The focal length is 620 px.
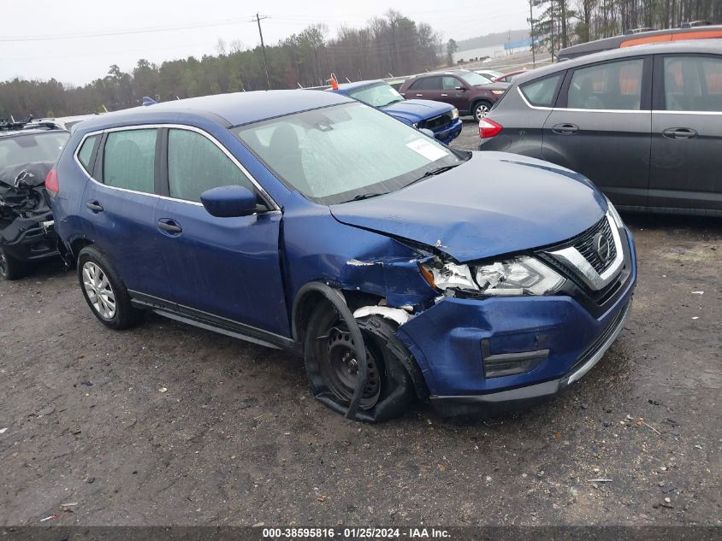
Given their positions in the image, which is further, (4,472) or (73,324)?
(73,324)

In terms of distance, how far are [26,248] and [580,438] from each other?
641 centimetres

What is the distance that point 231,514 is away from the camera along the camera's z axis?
9.37 feet

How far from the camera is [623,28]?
42075mm

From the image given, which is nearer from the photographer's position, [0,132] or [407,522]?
[407,522]

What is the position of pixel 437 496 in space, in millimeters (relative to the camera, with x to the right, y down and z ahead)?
(342, 1011, 2787)

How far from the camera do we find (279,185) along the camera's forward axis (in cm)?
355

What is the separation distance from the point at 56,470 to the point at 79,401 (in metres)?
0.82

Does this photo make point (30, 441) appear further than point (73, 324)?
No

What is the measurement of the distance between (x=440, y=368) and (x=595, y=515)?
89cm

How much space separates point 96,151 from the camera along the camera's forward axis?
4.92 meters

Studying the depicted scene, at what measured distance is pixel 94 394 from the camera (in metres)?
4.24

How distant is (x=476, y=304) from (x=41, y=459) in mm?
2616

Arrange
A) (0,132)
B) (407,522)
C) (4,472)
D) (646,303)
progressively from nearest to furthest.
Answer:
(407,522)
(4,472)
(646,303)
(0,132)

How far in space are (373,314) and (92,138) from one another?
319cm

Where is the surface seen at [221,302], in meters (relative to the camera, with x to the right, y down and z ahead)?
(-0.88, 0.20, 3.93)

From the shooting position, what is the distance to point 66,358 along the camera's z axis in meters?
4.92

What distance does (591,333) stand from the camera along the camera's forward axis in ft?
9.80

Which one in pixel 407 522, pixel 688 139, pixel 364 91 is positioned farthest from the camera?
pixel 364 91

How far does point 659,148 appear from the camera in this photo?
210 inches

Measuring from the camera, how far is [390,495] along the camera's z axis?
2836 millimetres

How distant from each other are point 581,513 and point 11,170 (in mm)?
7095

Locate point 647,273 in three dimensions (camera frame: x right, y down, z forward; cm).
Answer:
(226, 3, 493)
